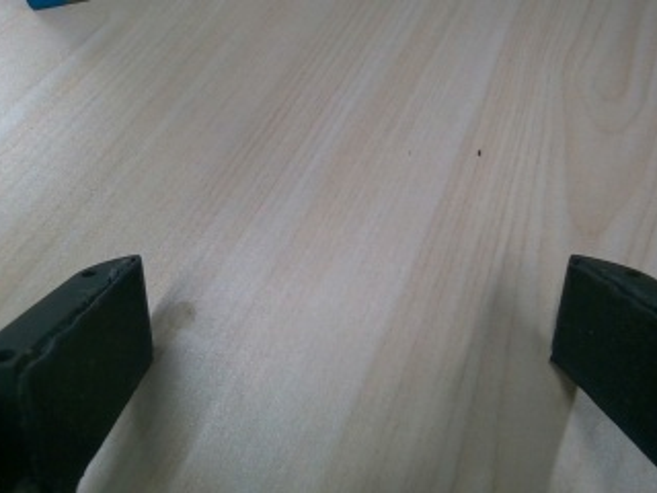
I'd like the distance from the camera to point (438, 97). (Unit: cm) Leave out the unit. 13.6
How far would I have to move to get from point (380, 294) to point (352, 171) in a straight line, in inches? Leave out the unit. 1.4
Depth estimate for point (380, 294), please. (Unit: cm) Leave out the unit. 10.5
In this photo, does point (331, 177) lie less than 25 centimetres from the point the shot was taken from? yes
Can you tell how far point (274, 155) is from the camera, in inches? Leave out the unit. 4.8
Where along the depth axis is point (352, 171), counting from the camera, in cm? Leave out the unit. 12.1
